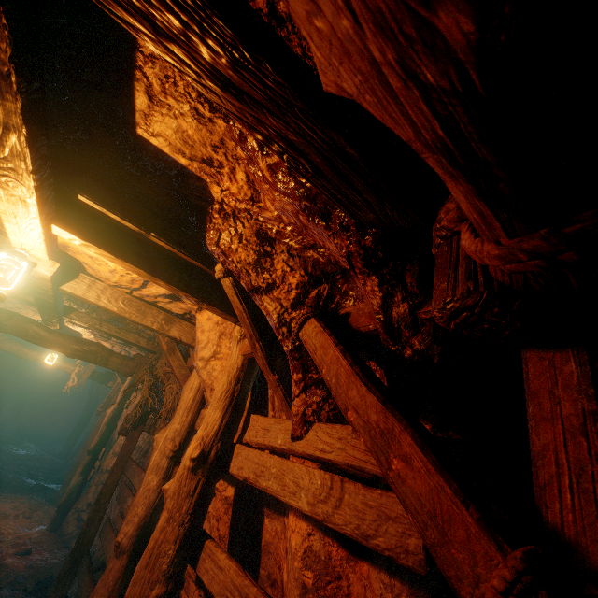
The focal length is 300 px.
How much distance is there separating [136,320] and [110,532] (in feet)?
10.2

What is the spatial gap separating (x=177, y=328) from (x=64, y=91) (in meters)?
2.93

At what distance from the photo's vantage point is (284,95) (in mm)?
1040

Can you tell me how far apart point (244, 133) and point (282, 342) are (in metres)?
1.35

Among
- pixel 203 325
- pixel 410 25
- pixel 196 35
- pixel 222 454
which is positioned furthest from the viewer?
pixel 203 325

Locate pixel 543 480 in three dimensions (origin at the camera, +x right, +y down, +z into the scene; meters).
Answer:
(0.68, 0.50, 0.83)

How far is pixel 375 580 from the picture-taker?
1.59 m

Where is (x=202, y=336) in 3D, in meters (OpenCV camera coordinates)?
(-1.24, 0.49, 3.84)

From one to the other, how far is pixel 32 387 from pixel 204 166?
25651 mm

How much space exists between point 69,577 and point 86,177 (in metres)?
5.99

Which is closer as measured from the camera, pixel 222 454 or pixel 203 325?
pixel 222 454

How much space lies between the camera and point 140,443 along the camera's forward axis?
6.69 metres

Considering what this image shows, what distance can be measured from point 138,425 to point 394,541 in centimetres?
558

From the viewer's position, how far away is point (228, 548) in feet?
9.17

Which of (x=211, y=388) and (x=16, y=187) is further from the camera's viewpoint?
(x=211, y=388)

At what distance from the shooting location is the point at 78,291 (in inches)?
142

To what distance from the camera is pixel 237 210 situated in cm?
213

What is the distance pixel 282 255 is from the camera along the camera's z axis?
2.18 m

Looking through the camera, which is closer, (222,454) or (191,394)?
(222,454)

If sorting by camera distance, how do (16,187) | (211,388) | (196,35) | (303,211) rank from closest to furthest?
(196,35), (303,211), (16,187), (211,388)

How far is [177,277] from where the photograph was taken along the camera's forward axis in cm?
264

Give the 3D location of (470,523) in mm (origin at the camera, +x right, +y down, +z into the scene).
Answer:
(454, 594, 791)

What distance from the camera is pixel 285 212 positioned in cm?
190
